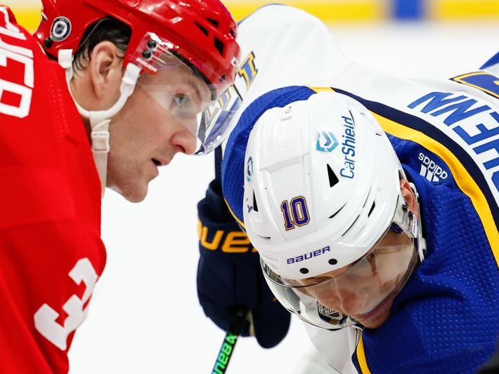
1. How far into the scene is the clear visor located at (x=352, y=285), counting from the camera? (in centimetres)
Estimated at 150.8 centimetres.
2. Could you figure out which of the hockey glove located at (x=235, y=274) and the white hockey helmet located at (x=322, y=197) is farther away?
The hockey glove.
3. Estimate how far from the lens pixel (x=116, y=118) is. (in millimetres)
I'd say 1589 millimetres.
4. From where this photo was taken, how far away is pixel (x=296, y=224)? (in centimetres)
The depth is 145.5 centimetres.
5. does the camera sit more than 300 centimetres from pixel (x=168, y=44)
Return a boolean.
False
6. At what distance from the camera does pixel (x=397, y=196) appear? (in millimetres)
Roughly 1497 millimetres from the viewpoint.
